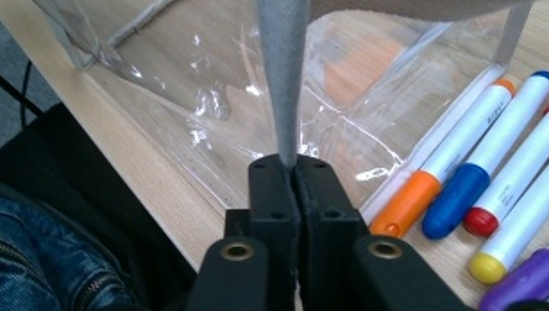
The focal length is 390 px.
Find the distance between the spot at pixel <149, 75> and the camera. 28.9 centimeters
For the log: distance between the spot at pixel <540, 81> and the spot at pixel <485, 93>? 3.3 centimeters
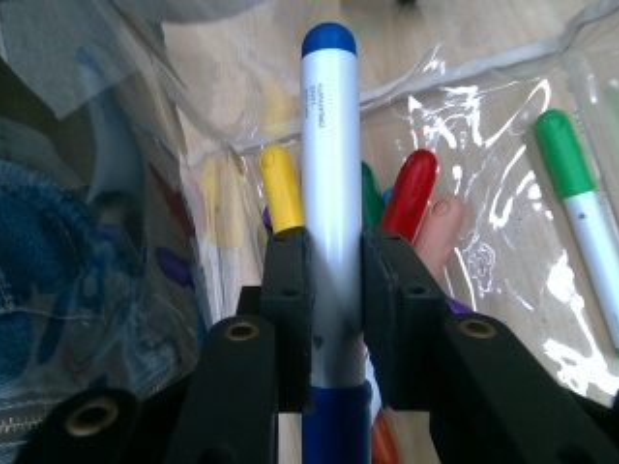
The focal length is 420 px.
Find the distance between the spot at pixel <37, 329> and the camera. 20.9 centimeters
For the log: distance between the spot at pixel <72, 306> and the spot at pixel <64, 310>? 0.6 centimeters
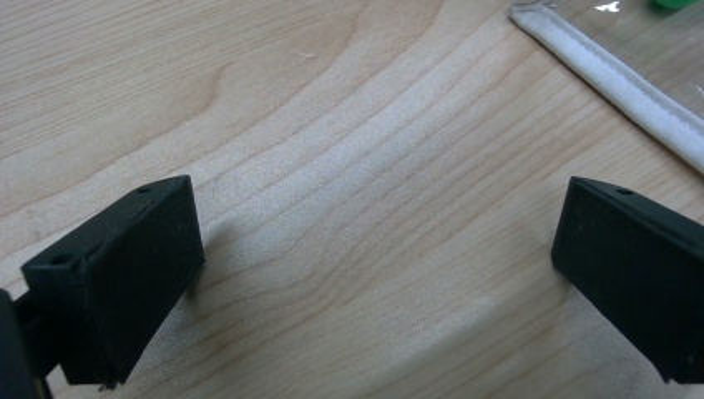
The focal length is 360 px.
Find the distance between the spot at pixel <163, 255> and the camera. 7.1 centimeters
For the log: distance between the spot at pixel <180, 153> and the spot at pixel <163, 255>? 4.4 centimeters
